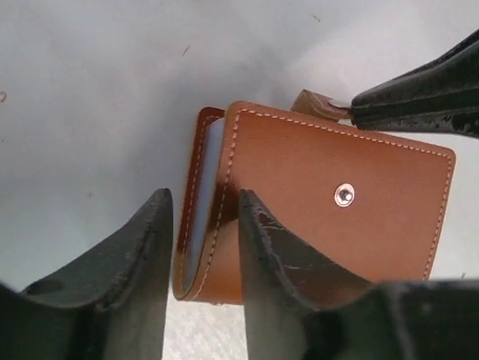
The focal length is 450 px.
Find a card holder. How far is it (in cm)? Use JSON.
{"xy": [350, 183], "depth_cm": 16.2}
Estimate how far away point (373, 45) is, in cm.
22.8
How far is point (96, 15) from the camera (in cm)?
17.4
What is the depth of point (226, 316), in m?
0.180
